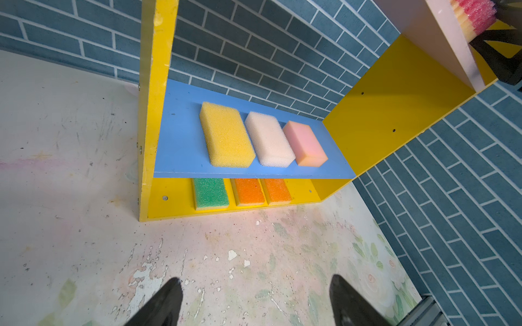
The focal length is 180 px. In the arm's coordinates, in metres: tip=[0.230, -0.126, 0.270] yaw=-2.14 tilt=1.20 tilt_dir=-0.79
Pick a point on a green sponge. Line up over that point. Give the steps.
Green sponge: pixel (211, 197)
Spot straight below the gripper: (166, 320)
Gap right in the picture: about 0.029 m
Gap up in the picture: about 0.192 m
Picture right, in the arm's axes = (cos(yaw), sin(yaw)) = (cos(-2.14), sin(-2.14)) = (-0.539, -0.842)
Picture up, in the arm's axes = (-sin(yaw), cos(yaw)) = (0.842, -0.539)
Move = gap right * picture right + gap up * picture up = 0.029 * (-0.539, -0.842) + 0.192 * (0.842, -0.539) = (0.146, -0.128) m
New position = tip + move = (0.230, -0.126) + (0.146, -0.128) = (0.376, -0.254) m
Distance to move = sqrt(0.146^2 + (-0.128)^2) = 0.194 m
Lined up to begin with (within 0.02 m)? 0.194 >= 0.02, so no
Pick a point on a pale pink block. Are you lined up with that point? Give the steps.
Pale pink block: pixel (310, 155)
Spot straight below the gripper: (166, 320)
Gap right in the picture: about 0.186 m
Gap up in the picture: about 0.252 m
Picture right, in the arm's axes = (cos(yaw), sin(yaw)) = (cos(-2.14), sin(-2.14)) = (-0.539, -0.842)
Picture up, in the arm's axes = (-sin(yaw), cos(yaw)) = (0.842, -0.539)
Move = gap right * picture right + gap up * picture up = 0.186 * (-0.539, -0.842) + 0.252 * (0.842, -0.539) = (0.112, -0.292) m
New position = tip + move = (0.230, -0.126) + (0.112, -0.292) = (0.342, -0.418) m
Distance to move = sqrt(0.112^2 + (-0.292)^2) = 0.313 m
Lined up (within 0.02 m)? 0.313 >= 0.02, so no
